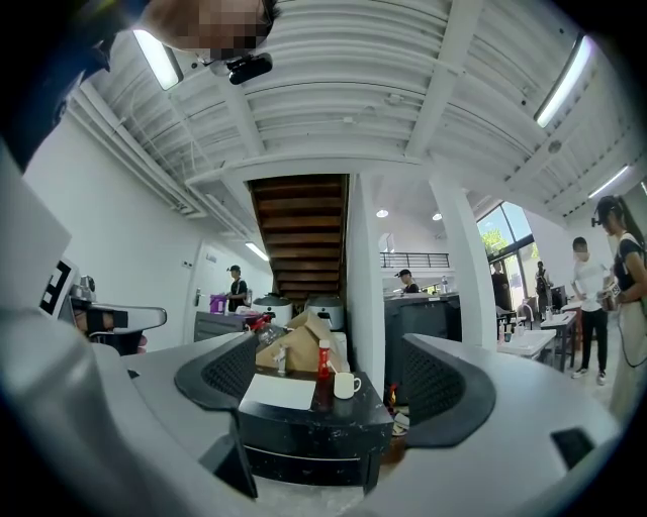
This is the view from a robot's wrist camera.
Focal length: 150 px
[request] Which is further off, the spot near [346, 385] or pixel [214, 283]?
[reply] The farther one is pixel [214, 283].
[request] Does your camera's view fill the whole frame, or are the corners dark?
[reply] The corners are dark, as the wide fisheye view doesn't reach them.
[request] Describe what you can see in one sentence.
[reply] Between the gripper's fingers is a dark table holding a mug, a red bottle and a brown paper or cardboard item, in a bright white room with wooden stairs and several people in the background.
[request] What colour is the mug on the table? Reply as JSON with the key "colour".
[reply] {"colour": "white"}
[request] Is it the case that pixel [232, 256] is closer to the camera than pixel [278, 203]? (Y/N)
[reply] N
